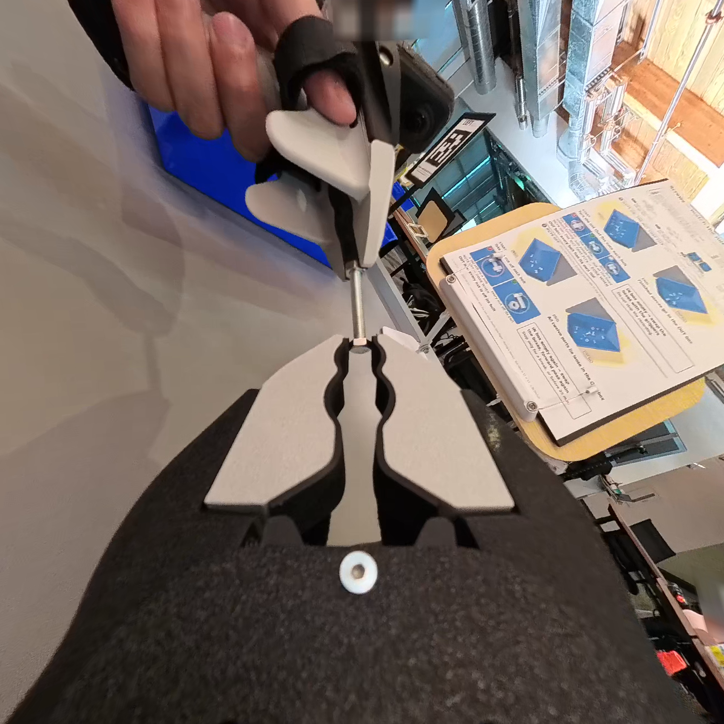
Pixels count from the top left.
The bench located at (x=78, y=313) lies at roughly 149 mm from the camera.
The estimated depth of the point at (x=591, y=265) from the camera is 424 mm.
The depth of the bolt located at (x=358, y=303) is 150 mm.
The distance from the bolt located at (x=358, y=303) to the bench located at (x=78, y=313) is 138 mm.
Looking through the camera, the point at (x=92, y=55) is about 273 mm away.
The distance from the camera to the point at (x=455, y=25) minus the distance to the point at (x=664, y=32) comes out to 1766 mm.
